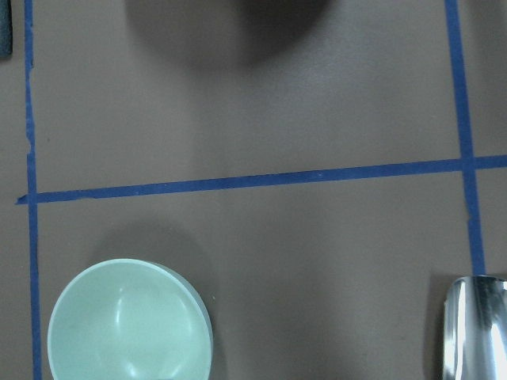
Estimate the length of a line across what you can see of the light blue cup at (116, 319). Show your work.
Actual span ~ 13.2 cm
Opposite edges: (51, 319), (209, 319)
Span in the image = 209 - 51 = 158 px
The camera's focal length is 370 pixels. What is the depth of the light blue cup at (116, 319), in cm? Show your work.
Depth = focal length * actual span / span in the image = 370 * 13.2 / 158 = 30.9 cm
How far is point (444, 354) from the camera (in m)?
0.277
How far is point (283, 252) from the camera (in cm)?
32.1
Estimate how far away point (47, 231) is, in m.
0.361
